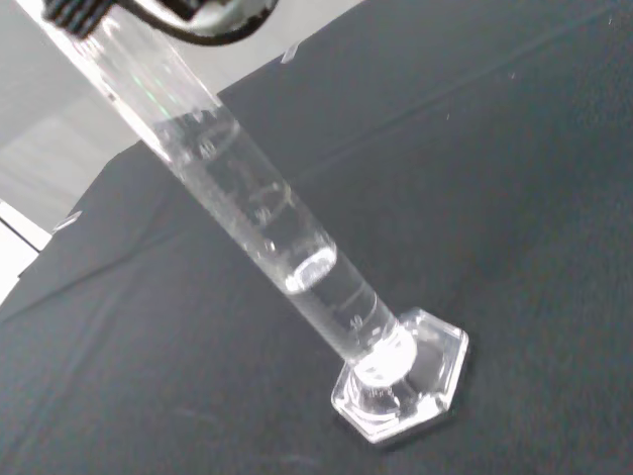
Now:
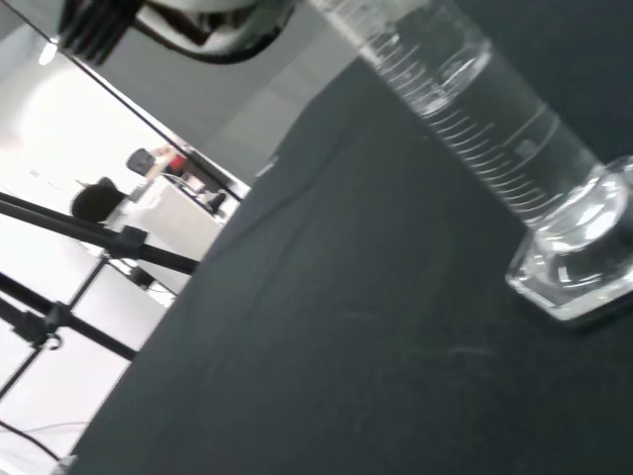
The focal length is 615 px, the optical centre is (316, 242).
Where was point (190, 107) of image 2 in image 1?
out of view
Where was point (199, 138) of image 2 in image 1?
out of view
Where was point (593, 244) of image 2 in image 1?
[395, 384]
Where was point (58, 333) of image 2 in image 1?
out of view
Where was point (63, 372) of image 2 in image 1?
out of view
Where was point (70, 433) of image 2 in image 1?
out of view
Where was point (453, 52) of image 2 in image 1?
[309, 250]
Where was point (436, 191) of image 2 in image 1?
[263, 297]
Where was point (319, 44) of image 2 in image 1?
hidden
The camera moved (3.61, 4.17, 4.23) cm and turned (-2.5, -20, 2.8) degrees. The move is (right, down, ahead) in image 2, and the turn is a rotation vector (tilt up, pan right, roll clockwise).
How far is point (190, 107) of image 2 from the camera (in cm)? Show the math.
In image 1: out of view, so can't triangulate
Estimated depth ≈ 211.4 cm
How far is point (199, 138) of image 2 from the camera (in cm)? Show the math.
In image 1: out of view, so can't triangulate
Estimated depth ≈ 219.9 cm
